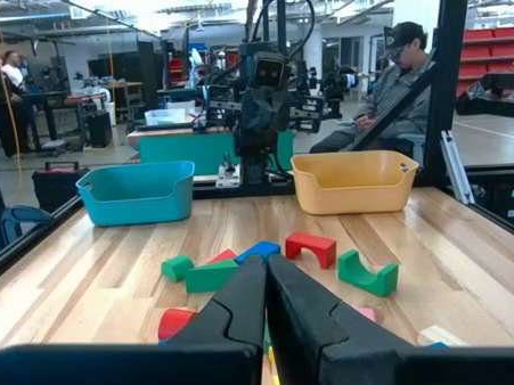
In a left-right flipped copy of this picture, which side would the red block at pixel (x=177, y=318) be on relative to the blue block at pixel (x=262, y=246), right or left?
Right
Trimming the image from the top edge downward, which of the red block at pixel (x=177, y=318) or the blue block at pixel (x=262, y=246) stays visible longer?
The red block
If a divider were set up midway between the red block at pixel (x=177, y=318) and the blue block at pixel (x=262, y=246), which compartment would the red block at pixel (x=177, y=318) end up in, from the camera's view: right or left?
Left
